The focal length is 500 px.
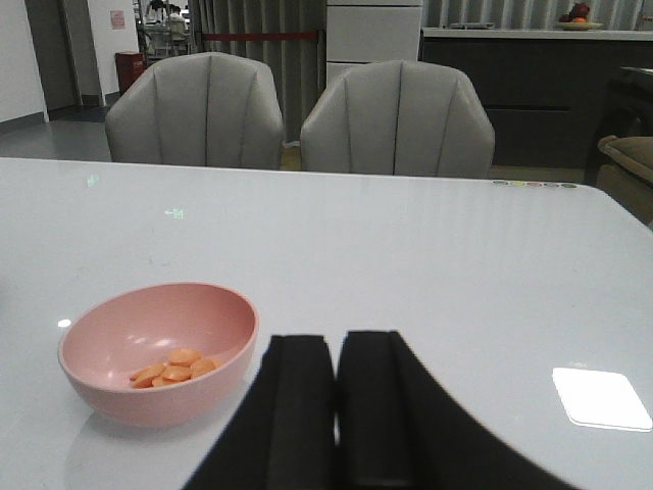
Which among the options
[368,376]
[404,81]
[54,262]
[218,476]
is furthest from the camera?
[404,81]

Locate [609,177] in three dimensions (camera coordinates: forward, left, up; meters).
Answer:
(1.522, -0.861, 0.169)

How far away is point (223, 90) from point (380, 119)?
0.44 metres

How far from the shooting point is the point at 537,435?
0.35 m

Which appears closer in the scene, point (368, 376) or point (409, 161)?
point (368, 376)

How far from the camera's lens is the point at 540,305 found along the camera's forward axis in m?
0.52

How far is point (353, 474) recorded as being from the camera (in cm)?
8.2

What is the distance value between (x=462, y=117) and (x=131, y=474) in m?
1.10

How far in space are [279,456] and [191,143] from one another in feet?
4.66

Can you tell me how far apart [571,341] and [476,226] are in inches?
10.74

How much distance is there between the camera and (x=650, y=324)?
1.599ft

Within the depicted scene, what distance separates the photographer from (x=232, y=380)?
340mm

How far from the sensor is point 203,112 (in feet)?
4.64

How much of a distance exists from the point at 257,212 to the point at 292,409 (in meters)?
0.66

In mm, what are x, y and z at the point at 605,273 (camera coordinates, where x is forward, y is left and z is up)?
(585, -326, -46)

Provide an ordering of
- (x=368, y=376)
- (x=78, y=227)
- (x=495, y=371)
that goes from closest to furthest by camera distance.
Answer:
(x=368, y=376) < (x=495, y=371) < (x=78, y=227)

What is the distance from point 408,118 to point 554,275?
0.80m

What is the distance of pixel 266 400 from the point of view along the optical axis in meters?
0.10

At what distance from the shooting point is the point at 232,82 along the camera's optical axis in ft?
4.51

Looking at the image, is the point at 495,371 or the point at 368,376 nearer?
the point at 368,376

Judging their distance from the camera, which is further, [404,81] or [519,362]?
[404,81]

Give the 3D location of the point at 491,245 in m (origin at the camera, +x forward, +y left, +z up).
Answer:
(0.648, -0.217, -0.016)

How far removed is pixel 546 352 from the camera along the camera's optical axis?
443mm
